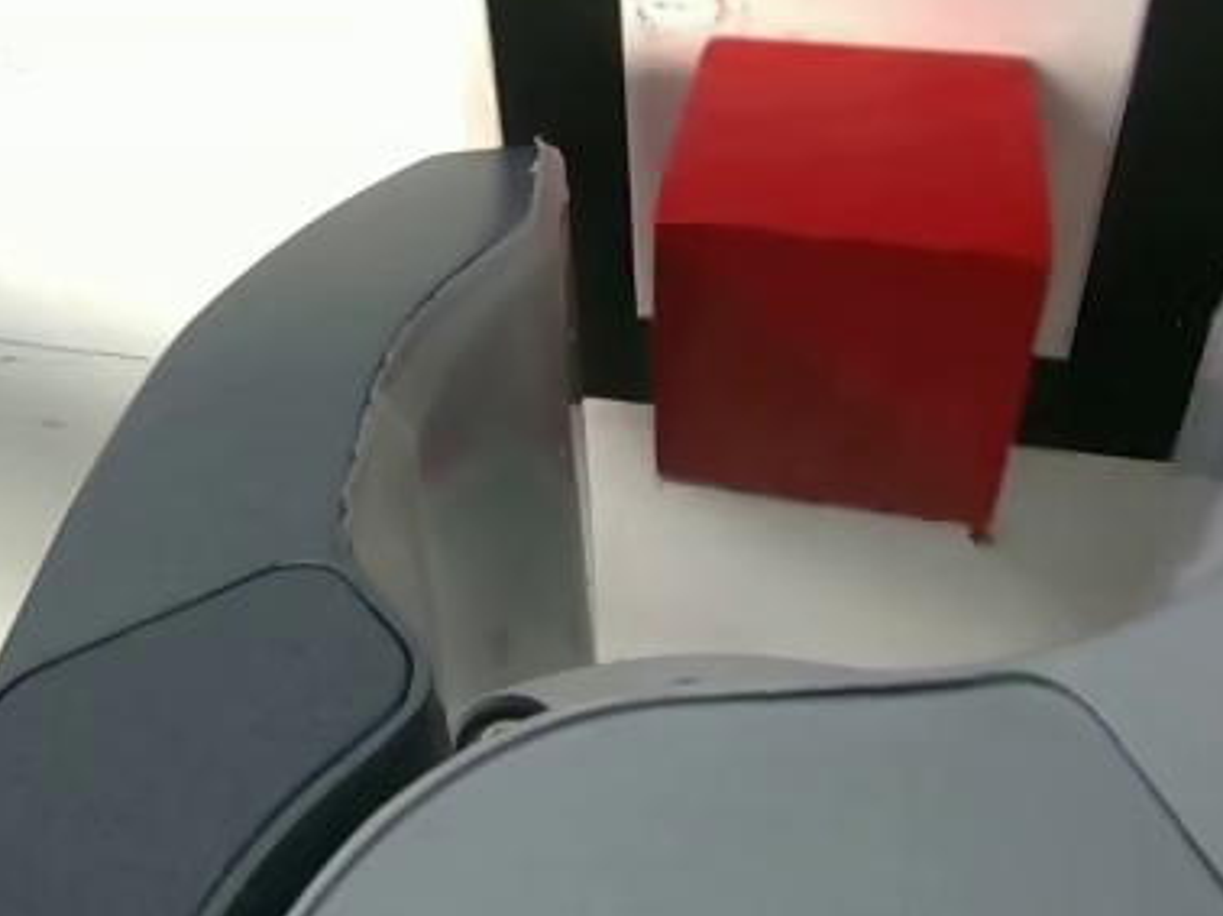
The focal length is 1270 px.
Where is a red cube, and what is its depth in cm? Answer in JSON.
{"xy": [852, 224], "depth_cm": 12.6}
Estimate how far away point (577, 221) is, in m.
0.182
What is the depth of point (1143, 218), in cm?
15.9
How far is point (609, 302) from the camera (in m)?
0.190
